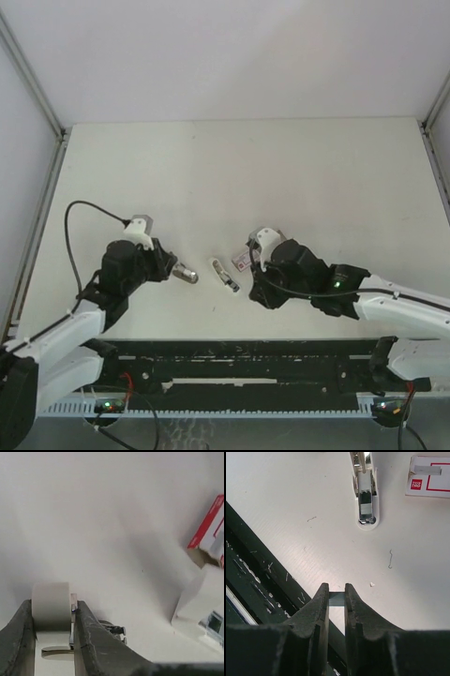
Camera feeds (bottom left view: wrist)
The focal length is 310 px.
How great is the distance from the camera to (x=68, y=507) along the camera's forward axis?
0.727ft

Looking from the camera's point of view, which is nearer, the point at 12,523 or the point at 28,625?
the point at 28,625

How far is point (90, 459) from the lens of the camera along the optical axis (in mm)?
239

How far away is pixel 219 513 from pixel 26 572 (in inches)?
6.73

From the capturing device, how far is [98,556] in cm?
22.7

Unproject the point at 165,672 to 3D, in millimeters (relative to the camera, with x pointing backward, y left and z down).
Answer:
(-35, -6, 12)

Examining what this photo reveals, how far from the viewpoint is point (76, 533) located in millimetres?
221

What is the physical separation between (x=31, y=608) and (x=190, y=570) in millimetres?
175

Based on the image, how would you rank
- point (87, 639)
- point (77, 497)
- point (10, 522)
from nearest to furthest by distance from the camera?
1. point (87, 639)
2. point (10, 522)
3. point (77, 497)

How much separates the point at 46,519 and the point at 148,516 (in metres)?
0.088

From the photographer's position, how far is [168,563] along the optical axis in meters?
0.258

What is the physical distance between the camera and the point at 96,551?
8.91 inches

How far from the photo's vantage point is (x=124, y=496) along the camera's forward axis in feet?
0.815

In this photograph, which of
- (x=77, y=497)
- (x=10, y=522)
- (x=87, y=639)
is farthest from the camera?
(x=77, y=497)

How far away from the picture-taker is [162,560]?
256 mm

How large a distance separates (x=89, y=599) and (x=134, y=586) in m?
0.040

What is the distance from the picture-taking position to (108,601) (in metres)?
0.224

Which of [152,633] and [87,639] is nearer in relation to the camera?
[87,639]

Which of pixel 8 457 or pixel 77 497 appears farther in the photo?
pixel 77 497

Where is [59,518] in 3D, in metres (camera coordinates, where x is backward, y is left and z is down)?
(-0.216, 0.038, -0.032)

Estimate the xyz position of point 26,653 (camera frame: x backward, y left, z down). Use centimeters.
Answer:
(-8.1, 2.4, 2.5)

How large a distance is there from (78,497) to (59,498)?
1.5 cm

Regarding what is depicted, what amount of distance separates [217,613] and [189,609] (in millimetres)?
74
